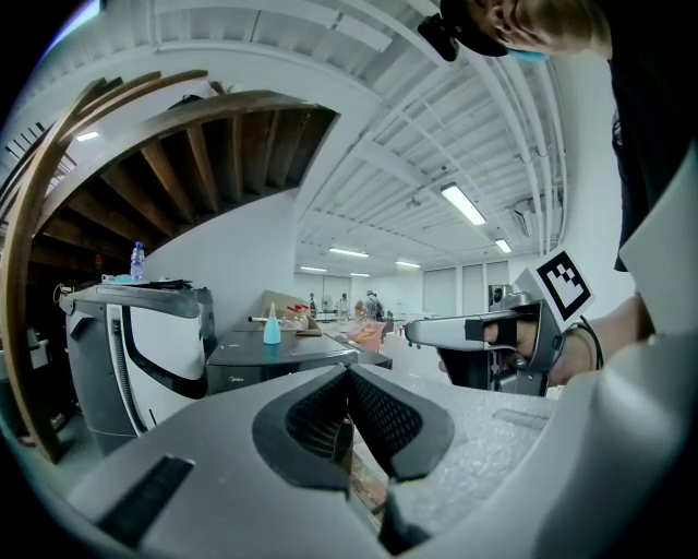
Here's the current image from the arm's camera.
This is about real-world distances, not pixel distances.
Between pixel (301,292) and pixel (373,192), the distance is 12.9 feet.
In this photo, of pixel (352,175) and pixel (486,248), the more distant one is pixel (486,248).
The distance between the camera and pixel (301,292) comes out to 17.3 feet.
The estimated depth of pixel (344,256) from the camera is 16.5 feet.
